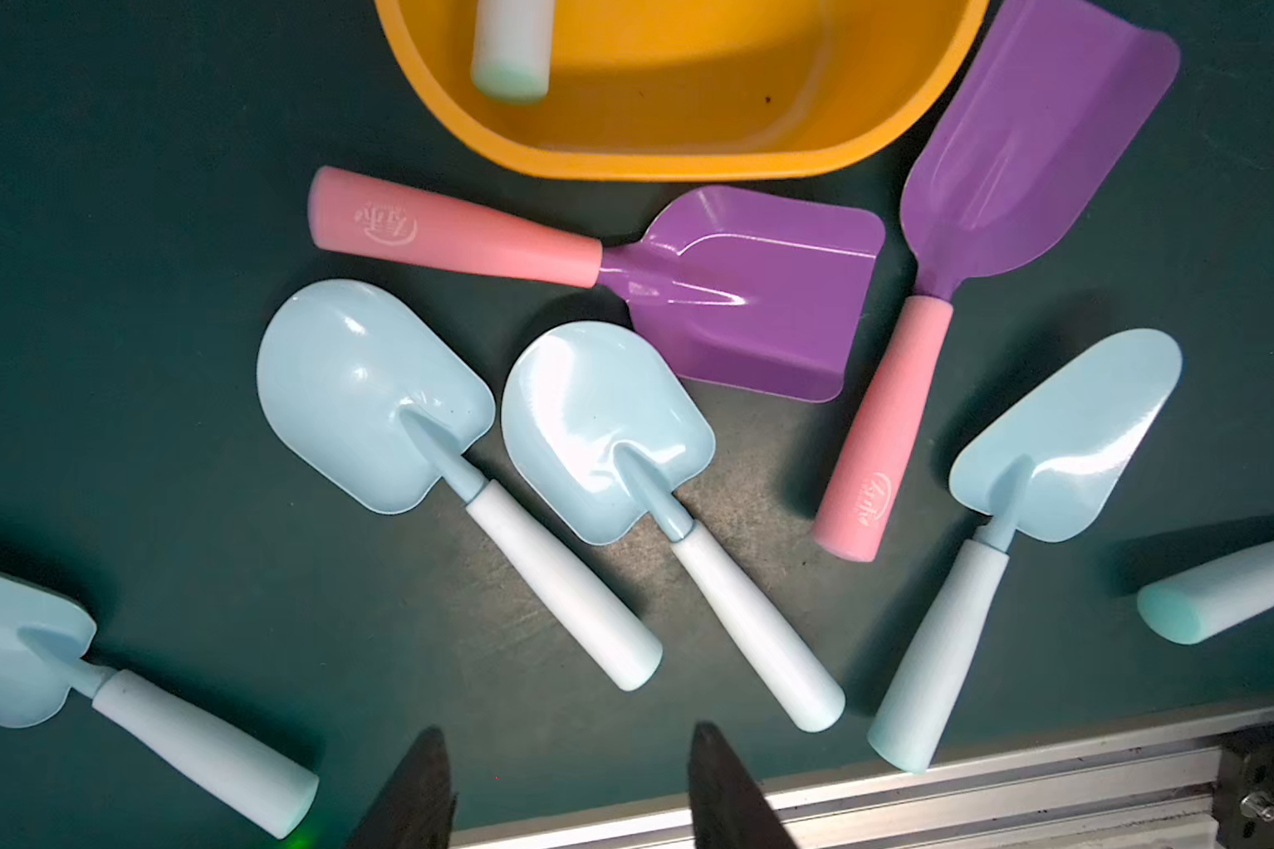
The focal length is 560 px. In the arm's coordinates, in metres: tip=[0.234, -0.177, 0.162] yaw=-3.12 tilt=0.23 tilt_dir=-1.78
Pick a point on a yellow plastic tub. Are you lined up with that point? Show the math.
Yellow plastic tub: pixel (770, 11)
Spot straight below the gripper: (553, 445)
Error right in the image ≈ 0.081 m
Error up in the image ≈ 0.152 m
Image right, in the arm's axes = (cos(yaw), sin(yaw)) = (cos(-3.12), sin(-3.12)) = (-1.000, -0.022)
Image up, in the arm's axes = (-sin(yaw), cos(yaw)) = (0.022, -1.000)
Move = error right × image right + error up × image up = 0.081 × (-1.000, -0.022) + 0.152 × (0.022, -1.000) = (-0.078, -0.154) m
Target = tip + move = (0.234, -0.177) + (-0.078, -0.154) = (0.156, -0.331) m
Length of the move = √((-0.078)² + (-0.154)²) = 0.173 m
Lined up (within 0.02 m)? 0.173 ≥ 0.02, so no
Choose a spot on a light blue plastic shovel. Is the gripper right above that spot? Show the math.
Light blue plastic shovel: pixel (1041, 467)
Spot straight below the gripper: (553, 445)
Error right in the image ≈ 0.217 m
Error up in the image ≈ -0.016 m
Image right, in the arm's axes = (cos(yaw), sin(yaw)) = (cos(-3.12), sin(-3.12)) = (-1.000, -0.022)
Image up, in the arm's axes = (-sin(yaw), cos(yaw)) = (0.022, -1.000)
Move = error right × image right + error up × image up = 0.217 × (-1.000, -0.022) + (-0.016) × (0.022, -1.000) = (-0.217, 0.011) m
Target = tip + move = (0.234, -0.177) + (-0.217, 0.011) = (0.017, -0.166) m
Length of the move = √((-0.217)² + 0.011²) = 0.217 m
Lined up (within 0.02 m)? 0.217 ≥ 0.02, so no
